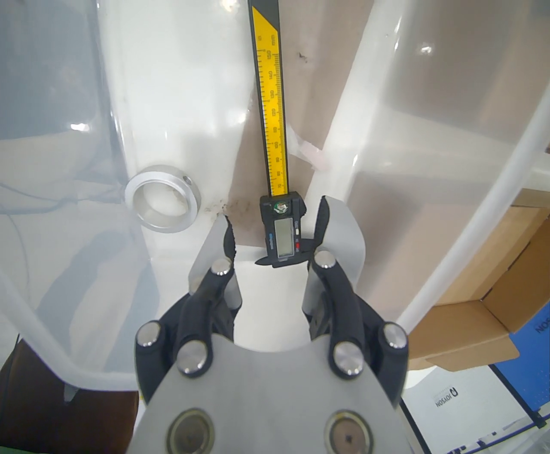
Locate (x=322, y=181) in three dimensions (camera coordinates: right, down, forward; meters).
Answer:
(0.040, -0.030, 0.166)

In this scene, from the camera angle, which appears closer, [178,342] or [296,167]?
[178,342]

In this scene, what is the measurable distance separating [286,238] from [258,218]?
30 millimetres

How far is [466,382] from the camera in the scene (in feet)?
6.108

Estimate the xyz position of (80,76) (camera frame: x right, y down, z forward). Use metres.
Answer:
(-0.100, -0.073, 0.095)

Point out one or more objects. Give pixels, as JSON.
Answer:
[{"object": "ring", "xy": [163, 202]}]

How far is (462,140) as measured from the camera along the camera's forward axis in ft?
0.288

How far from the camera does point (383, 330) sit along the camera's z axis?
68 mm

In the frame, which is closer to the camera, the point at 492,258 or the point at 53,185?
the point at 53,185

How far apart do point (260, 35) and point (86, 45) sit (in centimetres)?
9.1

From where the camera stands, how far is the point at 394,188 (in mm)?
128

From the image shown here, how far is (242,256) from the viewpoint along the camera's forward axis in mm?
197

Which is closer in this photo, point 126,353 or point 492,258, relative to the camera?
point 126,353

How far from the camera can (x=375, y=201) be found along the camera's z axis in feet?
0.475

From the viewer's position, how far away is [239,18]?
0.105 meters

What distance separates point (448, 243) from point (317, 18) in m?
0.138

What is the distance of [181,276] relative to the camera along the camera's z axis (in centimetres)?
19.9

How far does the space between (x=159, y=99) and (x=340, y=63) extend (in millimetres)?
113
